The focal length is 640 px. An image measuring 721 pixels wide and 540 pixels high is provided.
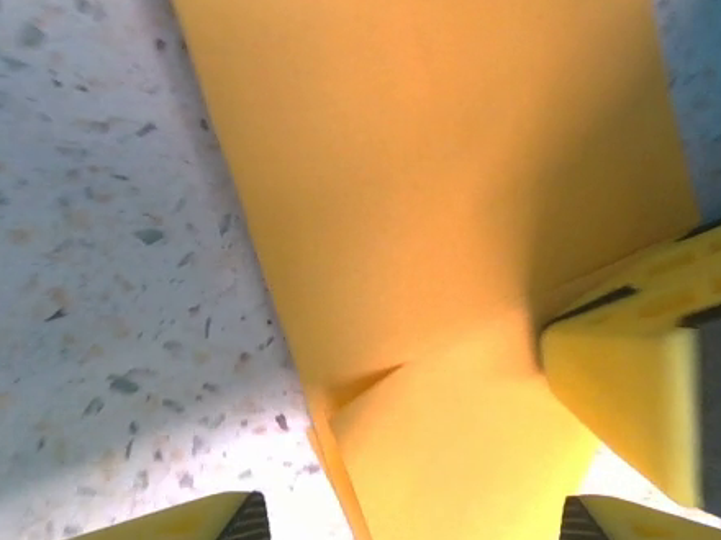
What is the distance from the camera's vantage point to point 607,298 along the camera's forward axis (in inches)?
5.02

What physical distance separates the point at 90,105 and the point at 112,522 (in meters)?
0.073

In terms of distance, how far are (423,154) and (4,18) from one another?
0.072 meters

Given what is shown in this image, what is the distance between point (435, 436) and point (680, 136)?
0.087m

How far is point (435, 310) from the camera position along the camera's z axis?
0.128 m

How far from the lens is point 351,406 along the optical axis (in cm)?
12.6

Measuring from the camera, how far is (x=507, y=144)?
0.128 meters

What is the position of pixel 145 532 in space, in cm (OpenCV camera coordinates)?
(-2.5, 3.1, 7.6)

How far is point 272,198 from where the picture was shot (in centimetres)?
11.6

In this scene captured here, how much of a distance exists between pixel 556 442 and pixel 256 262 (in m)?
0.080

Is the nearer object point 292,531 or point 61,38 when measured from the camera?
point 61,38

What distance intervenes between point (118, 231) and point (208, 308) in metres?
0.020

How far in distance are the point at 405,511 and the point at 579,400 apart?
0.043 metres

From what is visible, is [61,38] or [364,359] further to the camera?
[364,359]

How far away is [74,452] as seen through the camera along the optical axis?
11.3 cm

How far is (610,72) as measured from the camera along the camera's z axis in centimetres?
13.3

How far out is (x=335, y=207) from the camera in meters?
0.120

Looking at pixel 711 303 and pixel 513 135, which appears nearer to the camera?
pixel 711 303

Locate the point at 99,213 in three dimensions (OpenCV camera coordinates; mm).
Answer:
(-43, -9, 109)

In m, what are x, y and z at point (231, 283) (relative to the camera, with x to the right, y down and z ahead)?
(-0.023, 0.003, 0.117)

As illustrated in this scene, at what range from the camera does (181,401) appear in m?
0.117
